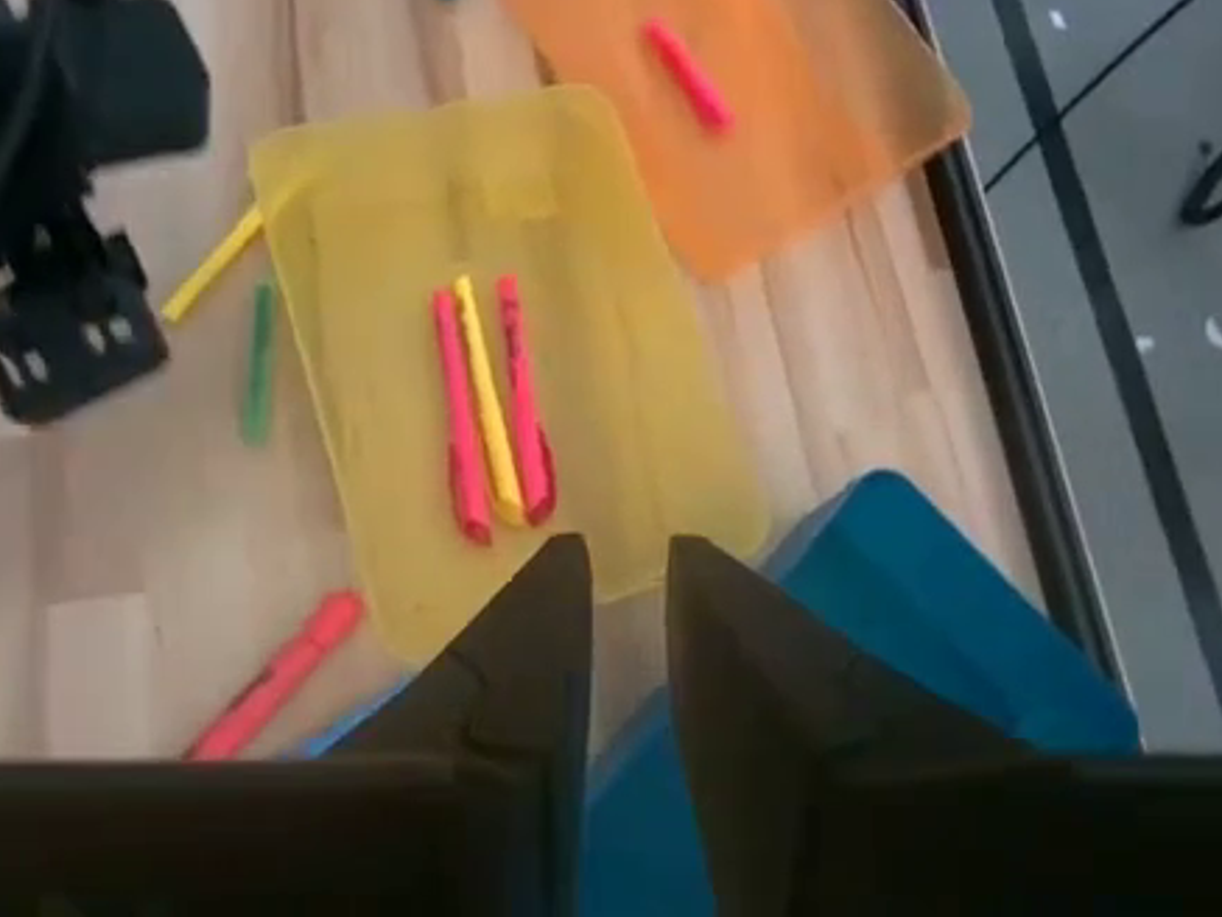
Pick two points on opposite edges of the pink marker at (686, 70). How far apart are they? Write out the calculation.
Real size: about 8.0 cm
Opposite edges: (654, 21), (723, 126)
Apparent size = sqrt((723 - 654)^2 + (126 - 21)^2) = 126 px
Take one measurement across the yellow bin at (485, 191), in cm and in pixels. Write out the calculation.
Real size: about 19.7 cm
Opposite edges: (318, 407), (687, 287)
Apparent size = sqrt((687 - 318)^2 + (407 - 287)^2) = 388 px
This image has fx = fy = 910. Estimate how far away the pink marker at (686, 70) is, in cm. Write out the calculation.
Depth = focal length * real size / apparent size = 910 * 8.0 / 126 = 57.8 cm
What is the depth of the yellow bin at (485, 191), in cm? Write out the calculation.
Depth = focal length * real size / apparent size = 910 * 19.7 / 388 = 46.2 cm
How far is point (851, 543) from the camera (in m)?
0.504
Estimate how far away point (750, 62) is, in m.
0.582
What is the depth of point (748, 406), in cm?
51.6
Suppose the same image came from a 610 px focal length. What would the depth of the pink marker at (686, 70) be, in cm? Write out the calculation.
Depth = focal length * real size / apparent size = 610 * 8.0 / 126 = 38.7 cm
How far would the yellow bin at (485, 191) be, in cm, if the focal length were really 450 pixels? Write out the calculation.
Depth = focal length * real size / apparent size = 450 * 19.7 / 388 = 22.8 cm
